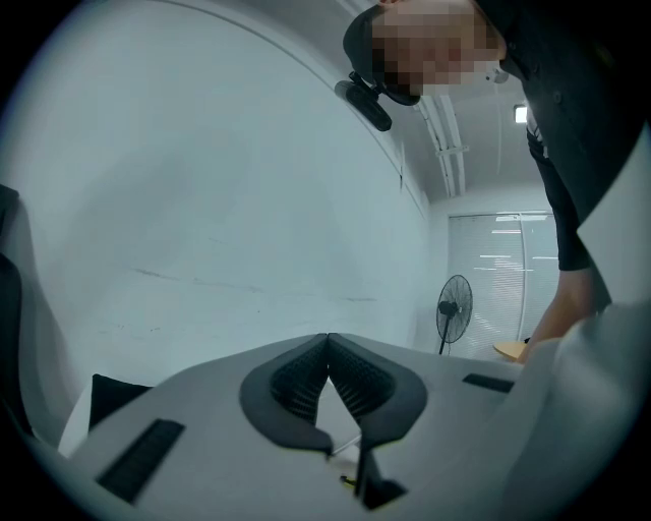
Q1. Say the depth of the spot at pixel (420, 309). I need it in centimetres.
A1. 189.9 centimetres.

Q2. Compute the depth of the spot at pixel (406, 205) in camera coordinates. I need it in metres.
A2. 1.259 metres.

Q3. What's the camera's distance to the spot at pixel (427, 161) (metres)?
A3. 1.832 metres.

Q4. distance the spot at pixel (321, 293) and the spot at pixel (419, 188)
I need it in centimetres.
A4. 188.2 centimetres.

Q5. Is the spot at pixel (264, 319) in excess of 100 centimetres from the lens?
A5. No.

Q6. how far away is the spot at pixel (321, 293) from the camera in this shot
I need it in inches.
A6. 22.8 inches.

